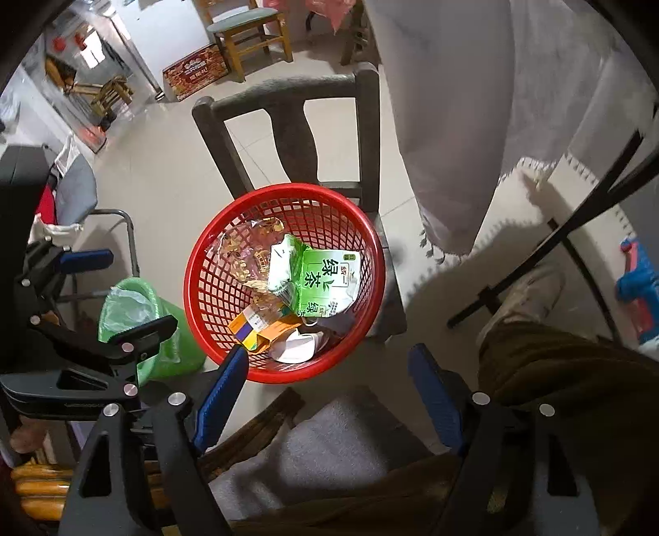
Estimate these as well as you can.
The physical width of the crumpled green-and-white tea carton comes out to 98 millimetres.
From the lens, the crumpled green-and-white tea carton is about 290 millimetres away.
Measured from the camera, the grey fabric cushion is 181 millimetres away.
